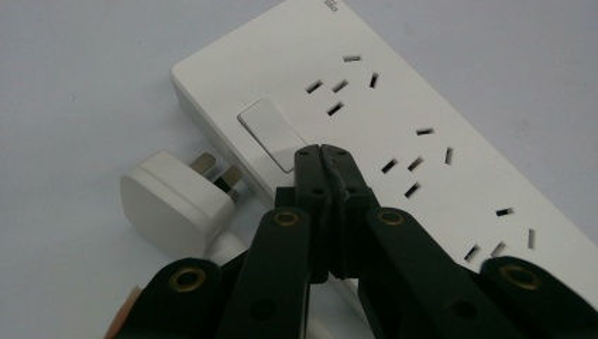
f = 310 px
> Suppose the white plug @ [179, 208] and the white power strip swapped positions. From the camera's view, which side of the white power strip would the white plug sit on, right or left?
right
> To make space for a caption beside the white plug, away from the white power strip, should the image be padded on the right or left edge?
left
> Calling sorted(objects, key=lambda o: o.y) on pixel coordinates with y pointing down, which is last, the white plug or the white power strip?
the white plug
